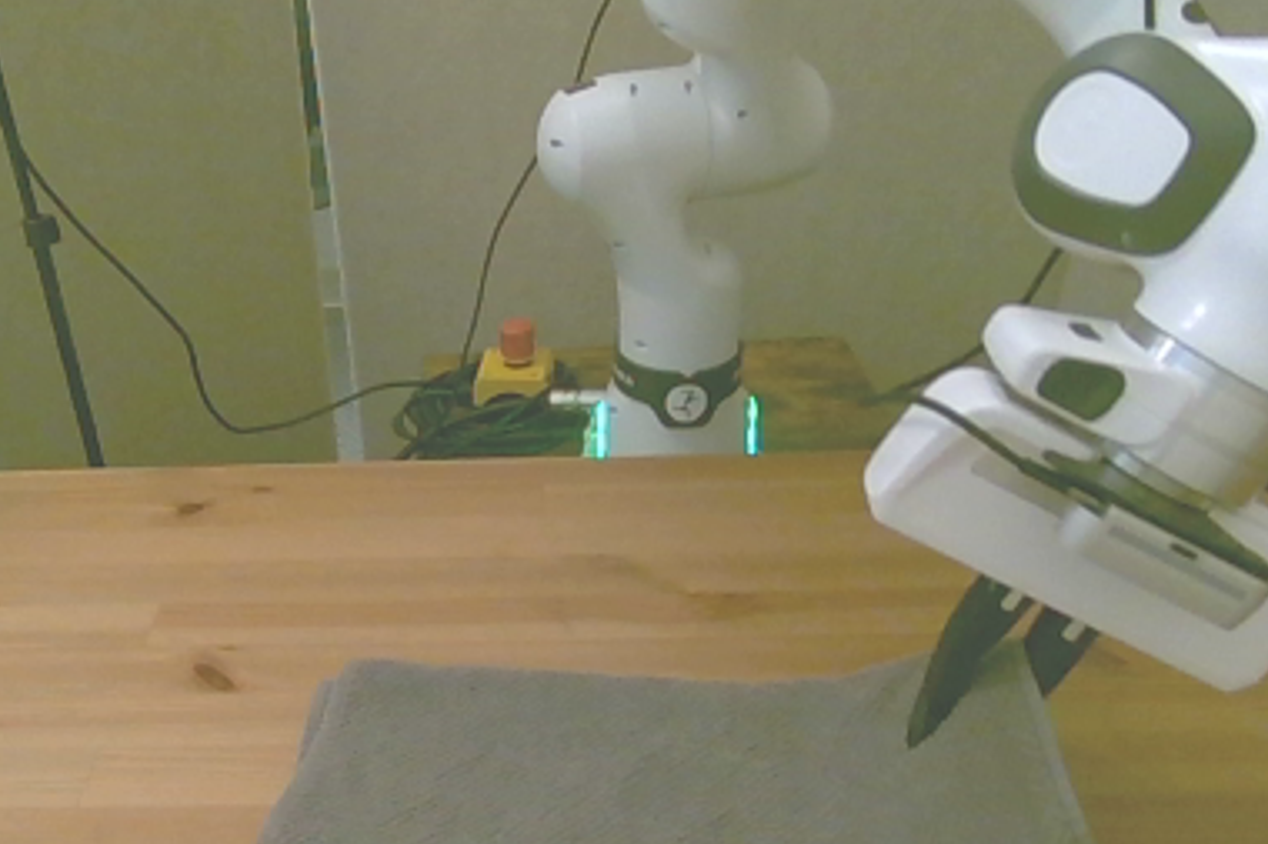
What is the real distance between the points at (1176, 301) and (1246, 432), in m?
0.059
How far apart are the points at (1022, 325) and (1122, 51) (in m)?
0.116
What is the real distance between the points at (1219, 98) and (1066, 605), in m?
0.215
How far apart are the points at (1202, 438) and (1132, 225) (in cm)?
9.0
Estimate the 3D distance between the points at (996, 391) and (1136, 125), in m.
0.117
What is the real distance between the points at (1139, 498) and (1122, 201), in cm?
12.1
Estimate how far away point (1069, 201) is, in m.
0.549
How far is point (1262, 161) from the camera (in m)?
0.502
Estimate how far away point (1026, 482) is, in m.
0.565
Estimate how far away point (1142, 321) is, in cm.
53.8
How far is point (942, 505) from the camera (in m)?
0.573
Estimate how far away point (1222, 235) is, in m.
0.512
